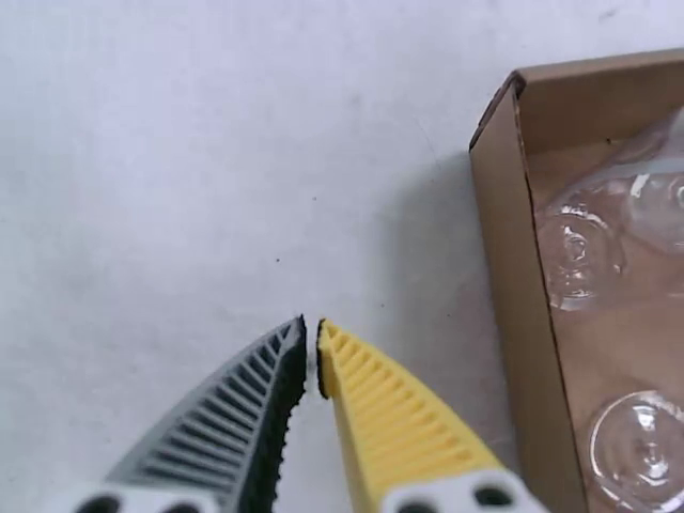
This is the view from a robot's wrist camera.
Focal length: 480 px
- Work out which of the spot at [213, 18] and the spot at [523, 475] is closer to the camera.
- the spot at [523, 475]
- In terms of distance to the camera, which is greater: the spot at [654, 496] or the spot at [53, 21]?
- the spot at [53, 21]
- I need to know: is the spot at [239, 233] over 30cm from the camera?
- no
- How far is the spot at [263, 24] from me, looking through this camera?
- approx. 18.3cm
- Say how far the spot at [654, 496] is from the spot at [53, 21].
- approx. 26.9cm
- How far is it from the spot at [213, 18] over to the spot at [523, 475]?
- approx. 19.4cm
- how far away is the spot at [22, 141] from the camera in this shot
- approx. 17.5cm
